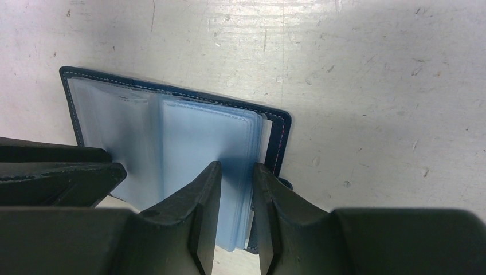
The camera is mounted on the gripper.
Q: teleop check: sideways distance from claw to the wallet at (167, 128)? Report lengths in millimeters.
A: 45 to the left
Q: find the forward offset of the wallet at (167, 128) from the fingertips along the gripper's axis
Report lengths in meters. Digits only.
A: 0.03
